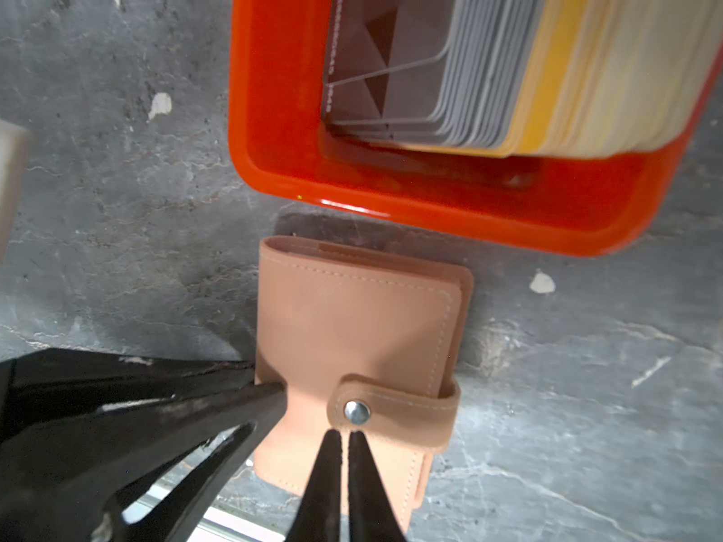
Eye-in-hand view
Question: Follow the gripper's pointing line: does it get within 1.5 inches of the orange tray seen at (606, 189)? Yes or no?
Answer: No.

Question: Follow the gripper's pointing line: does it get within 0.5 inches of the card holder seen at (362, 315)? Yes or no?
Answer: No.

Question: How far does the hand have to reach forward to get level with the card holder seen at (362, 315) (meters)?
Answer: 0.024

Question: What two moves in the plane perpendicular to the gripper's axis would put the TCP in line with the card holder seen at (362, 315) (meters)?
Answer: right by 0.007, up by 0.029

